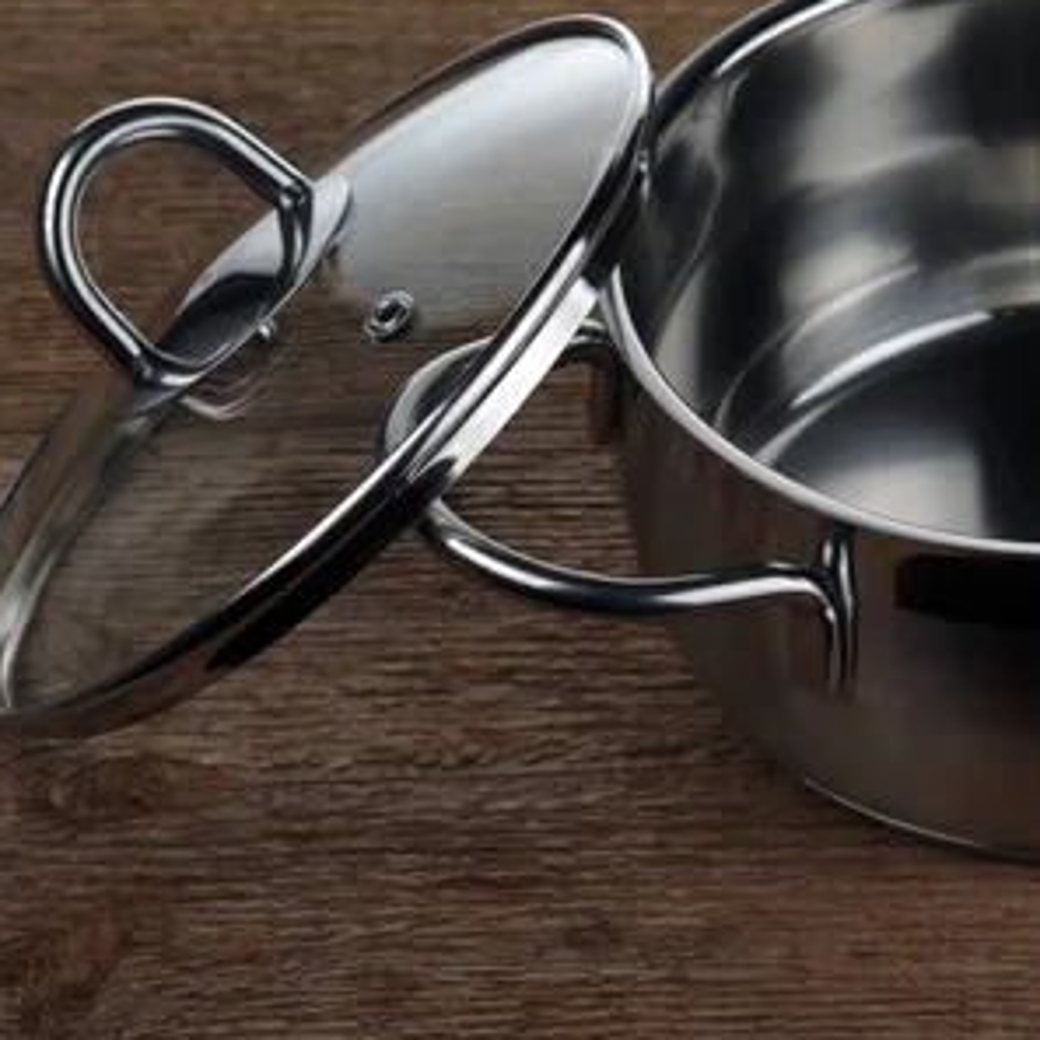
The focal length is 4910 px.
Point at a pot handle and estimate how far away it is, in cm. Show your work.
Pixel: (614, 586)
Endpoints: (383, 432), (849, 646)
Size in pixels = √((849 - 383)² + (646 - 432)²) = 513 px
Actual size ≈ 9.9 cm
Depth = focal length · actual size / size in pixels = 4910 · 9.9 / 513 = 94.8 cm
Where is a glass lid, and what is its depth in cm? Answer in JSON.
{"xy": [288, 376], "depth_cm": 99.2}
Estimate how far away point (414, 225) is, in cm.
100.6
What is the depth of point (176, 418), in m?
1.01
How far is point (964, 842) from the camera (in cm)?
100.2
